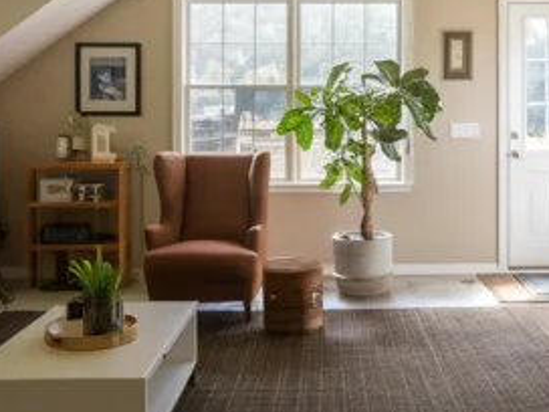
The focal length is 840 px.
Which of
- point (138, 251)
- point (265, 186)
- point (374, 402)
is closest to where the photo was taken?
point (374, 402)

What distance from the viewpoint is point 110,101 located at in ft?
21.7

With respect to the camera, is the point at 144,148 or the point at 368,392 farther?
the point at 144,148

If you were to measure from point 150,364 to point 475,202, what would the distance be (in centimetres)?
407

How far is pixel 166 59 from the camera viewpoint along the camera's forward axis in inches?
259

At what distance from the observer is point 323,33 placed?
21.6 feet

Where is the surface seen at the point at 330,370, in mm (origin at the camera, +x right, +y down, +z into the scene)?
(286, 821, 4231)

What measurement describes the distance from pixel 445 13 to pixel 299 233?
6.84ft

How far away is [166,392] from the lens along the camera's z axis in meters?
3.49

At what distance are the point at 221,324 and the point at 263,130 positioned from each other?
1.97 m

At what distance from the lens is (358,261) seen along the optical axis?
582cm

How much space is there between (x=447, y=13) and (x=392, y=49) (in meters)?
0.51

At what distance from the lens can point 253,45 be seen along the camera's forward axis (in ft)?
21.8

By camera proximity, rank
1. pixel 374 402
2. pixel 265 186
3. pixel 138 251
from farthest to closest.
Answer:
pixel 138 251
pixel 265 186
pixel 374 402

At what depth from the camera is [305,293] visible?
490 centimetres

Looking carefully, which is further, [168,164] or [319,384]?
[168,164]

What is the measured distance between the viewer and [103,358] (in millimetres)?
3193

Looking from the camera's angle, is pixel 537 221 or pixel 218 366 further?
pixel 537 221

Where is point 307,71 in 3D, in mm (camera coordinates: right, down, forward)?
(272, -1067, 6600)

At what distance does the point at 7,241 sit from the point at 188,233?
1.67 meters

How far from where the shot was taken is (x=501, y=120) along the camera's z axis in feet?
21.2

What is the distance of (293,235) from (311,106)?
1132 millimetres

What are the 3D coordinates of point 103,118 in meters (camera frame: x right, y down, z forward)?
(-1.31, -0.69, 6.63)
